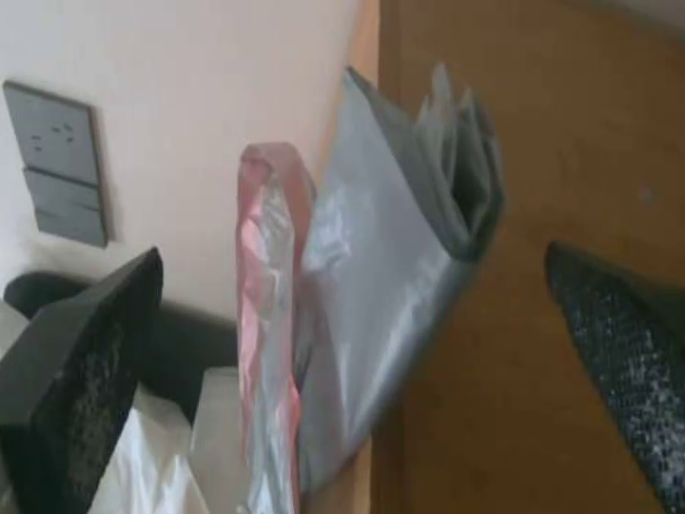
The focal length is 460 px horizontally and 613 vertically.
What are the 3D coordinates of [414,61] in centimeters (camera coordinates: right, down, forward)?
(4.0, -8.3, 26.3)

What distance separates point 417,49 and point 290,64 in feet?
0.55

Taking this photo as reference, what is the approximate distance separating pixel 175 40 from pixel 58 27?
0.10 meters

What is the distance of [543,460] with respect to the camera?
170 mm

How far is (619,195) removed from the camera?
26.0 cm

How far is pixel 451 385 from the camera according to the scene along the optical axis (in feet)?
0.56

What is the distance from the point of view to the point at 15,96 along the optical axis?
0.43 meters

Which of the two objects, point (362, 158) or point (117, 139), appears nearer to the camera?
point (362, 158)

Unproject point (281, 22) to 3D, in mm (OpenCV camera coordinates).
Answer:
(-52, -147, 381)

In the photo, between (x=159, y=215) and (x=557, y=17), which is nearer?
(x=557, y=17)

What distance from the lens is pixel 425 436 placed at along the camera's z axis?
0.16 metres

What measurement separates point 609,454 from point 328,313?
4.53 inches

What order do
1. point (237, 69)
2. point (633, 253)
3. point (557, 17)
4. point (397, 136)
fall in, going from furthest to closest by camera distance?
point (237, 69), point (557, 17), point (633, 253), point (397, 136)

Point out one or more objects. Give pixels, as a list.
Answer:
- bag (267, 287)

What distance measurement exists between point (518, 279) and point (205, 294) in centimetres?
49.2

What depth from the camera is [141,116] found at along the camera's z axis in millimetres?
440

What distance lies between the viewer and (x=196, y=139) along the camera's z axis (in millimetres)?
456

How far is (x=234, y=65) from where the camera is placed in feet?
1.33
